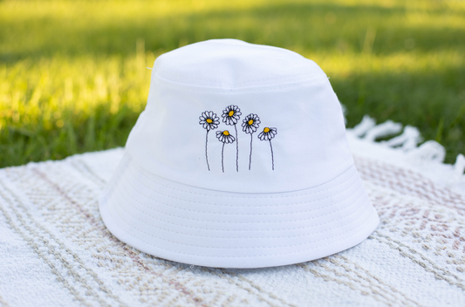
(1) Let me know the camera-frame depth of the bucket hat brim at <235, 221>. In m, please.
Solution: 0.610 m, roughly.
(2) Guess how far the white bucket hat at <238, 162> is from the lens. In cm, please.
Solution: The camera is 62.3 cm from the white bucket hat at <238, 162>.
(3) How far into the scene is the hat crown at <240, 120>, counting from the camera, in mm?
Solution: About 624 mm.
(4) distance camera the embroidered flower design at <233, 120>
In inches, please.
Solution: Its depth is about 24.6 in.
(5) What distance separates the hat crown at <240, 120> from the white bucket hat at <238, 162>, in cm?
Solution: 4.0 cm or so.
